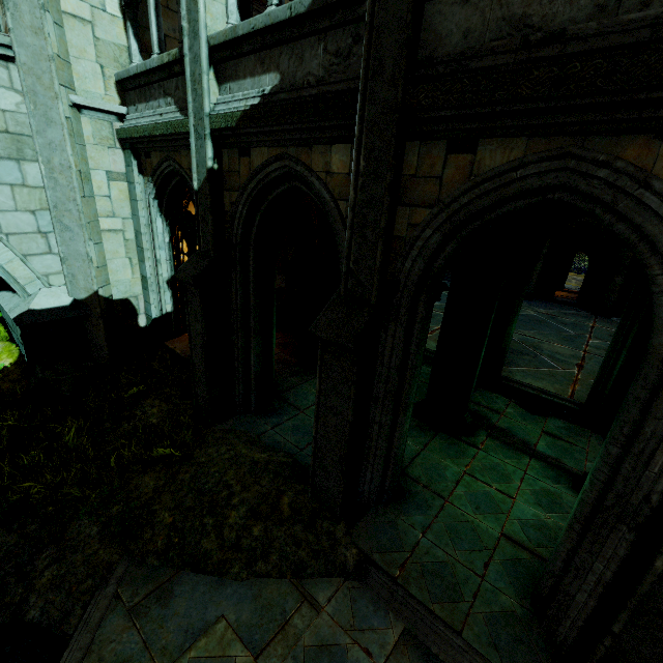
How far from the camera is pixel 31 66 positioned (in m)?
5.52

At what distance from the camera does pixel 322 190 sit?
13.6 ft

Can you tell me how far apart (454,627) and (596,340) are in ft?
40.3

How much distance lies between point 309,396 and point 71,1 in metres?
8.48

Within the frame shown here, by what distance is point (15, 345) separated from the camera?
25.5 ft

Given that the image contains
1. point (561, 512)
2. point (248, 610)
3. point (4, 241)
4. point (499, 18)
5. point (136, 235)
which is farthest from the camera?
point (136, 235)

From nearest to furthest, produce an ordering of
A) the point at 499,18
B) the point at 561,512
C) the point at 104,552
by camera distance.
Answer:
the point at 499,18 → the point at 104,552 → the point at 561,512

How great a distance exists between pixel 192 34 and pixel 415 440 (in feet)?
24.3

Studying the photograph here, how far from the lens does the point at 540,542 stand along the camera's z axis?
464 centimetres

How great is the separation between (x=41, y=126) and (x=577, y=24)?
7813 mm

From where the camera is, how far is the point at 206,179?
515cm

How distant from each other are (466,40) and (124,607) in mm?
6572

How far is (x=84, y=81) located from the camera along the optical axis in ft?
20.4

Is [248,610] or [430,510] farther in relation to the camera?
[430,510]

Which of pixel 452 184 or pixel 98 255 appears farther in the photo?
pixel 98 255

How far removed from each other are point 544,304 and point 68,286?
18.8 m

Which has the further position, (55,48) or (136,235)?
(136,235)

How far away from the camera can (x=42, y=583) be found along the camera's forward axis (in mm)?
4047

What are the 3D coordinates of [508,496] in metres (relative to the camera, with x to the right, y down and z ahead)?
(2.86, 2.67, 5.36)

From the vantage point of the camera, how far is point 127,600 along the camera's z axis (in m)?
3.79

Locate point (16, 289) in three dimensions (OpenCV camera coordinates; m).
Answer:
(-6.30, -0.84, 6.62)

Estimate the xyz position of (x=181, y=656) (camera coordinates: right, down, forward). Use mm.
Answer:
(-1517, 3291, 3359)

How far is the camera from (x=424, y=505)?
508 cm
